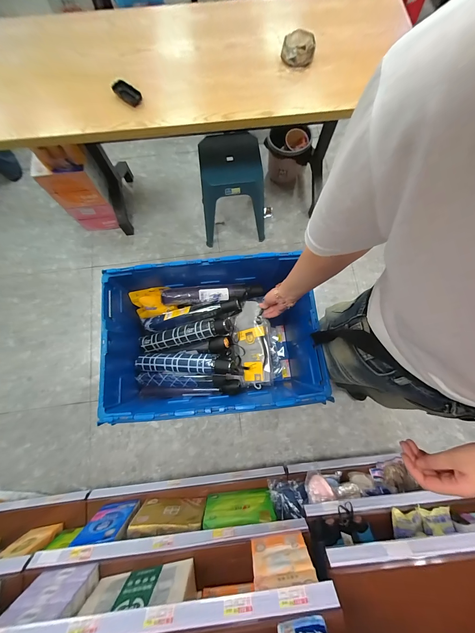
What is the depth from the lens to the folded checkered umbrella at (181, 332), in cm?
76.3
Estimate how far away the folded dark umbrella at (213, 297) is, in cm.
78.8
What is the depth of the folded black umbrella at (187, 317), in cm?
77.0
